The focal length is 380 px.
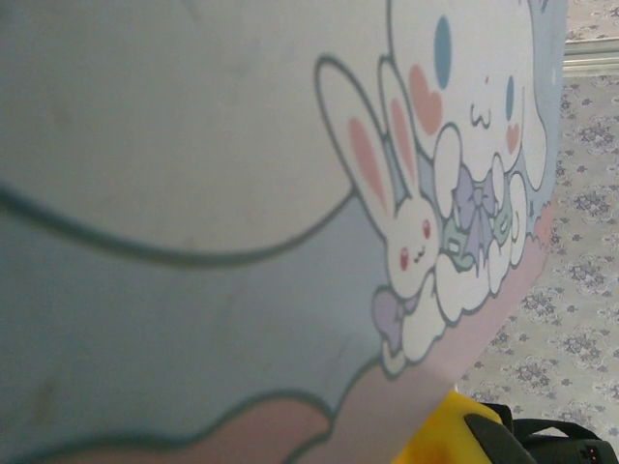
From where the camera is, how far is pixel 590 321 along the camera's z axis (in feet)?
1.939

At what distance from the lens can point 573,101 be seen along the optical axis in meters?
0.639

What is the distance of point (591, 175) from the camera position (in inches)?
24.28

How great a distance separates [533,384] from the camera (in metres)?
0.605

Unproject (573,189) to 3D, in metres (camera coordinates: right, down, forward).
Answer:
(0.430, -0.071, 0.624)

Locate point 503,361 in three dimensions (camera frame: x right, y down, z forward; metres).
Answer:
(0.313, 0.213, 0.623)

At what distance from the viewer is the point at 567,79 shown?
25.43 inches

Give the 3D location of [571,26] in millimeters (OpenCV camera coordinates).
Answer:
(403, -324, 589)

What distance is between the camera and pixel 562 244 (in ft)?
2.030

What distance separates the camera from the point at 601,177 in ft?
2.008

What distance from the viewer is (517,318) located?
2.050 ft

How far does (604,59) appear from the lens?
24.21 inches

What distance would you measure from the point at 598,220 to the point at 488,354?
27.9 cm

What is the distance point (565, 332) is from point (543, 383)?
8.9cm
